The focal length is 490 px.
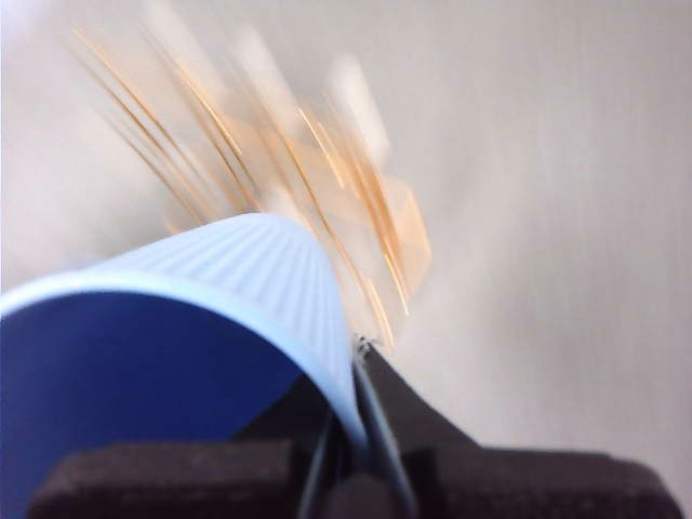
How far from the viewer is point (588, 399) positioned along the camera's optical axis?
1.250ft

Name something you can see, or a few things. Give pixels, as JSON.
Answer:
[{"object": "blurred rack", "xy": [315, 184]}]

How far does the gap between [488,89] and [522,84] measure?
0.115 ft

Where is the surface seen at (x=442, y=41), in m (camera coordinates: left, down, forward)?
(-0.100, -0.245, 0.555)

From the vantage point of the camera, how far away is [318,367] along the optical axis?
10.0 centimetres

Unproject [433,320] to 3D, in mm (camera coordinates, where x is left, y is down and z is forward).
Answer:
(-69, 56, 430)

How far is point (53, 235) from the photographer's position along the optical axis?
0.55 meters

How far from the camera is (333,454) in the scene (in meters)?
0.10

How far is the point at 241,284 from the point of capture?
0.12 meters

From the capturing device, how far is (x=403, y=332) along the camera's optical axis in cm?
43.1

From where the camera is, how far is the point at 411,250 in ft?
1.51

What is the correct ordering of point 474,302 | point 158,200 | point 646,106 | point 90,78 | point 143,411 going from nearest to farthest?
point 143,411 < point 474,302 < point 646,106 < point 158,200 < point 90,78

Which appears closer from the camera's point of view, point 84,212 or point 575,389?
point 575,389

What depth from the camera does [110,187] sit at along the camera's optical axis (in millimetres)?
563

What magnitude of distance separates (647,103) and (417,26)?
0.26 metres

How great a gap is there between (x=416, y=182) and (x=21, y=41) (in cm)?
62.5

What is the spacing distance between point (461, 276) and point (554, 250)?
0.277ft

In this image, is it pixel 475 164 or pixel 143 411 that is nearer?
pixel 143 411
